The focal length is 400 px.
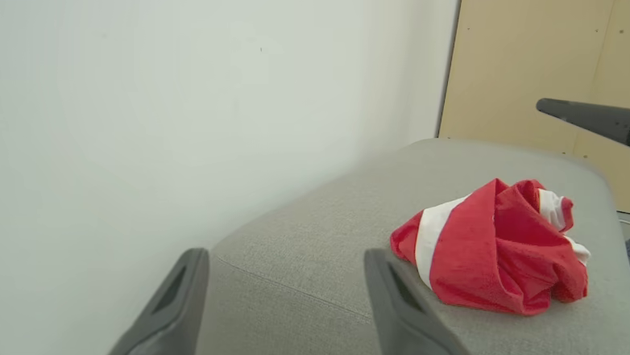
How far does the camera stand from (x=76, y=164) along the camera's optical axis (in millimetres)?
569

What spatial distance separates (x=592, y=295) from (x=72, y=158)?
2.310 feet

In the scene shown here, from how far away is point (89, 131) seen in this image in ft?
1.898

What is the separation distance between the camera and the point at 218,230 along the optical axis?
2.749 ft

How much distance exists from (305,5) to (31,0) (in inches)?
22.87

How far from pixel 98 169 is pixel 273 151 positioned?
1.388ft

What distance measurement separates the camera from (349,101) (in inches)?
47.14

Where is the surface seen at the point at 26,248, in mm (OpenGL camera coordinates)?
(-416, -100, -525)

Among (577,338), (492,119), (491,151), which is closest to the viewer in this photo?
(577,338)

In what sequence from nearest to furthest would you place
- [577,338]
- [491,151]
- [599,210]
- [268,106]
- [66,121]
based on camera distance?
[577,338] → [66,121] → [599,210] → [268,106] → [491,151]

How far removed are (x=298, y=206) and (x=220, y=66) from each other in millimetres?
315

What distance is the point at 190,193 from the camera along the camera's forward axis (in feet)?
2.487

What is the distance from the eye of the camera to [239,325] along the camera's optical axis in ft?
1.617

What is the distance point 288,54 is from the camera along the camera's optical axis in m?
0.924

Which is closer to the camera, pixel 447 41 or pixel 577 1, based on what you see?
pixel 577 1

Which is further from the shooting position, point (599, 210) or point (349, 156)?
point (349, 156)

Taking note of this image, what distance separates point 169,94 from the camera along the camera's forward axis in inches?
26.84

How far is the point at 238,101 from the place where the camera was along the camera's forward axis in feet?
2.675

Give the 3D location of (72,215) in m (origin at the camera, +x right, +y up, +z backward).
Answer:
(-0.373, -0.057, -0.573)

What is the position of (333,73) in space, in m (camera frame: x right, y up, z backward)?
(0.047, 0.276, -1.093)

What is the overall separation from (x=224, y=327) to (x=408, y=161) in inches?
23.83

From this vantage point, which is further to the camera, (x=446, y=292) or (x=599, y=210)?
(x=599, y=210)

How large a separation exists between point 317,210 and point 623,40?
145.7 centimetres
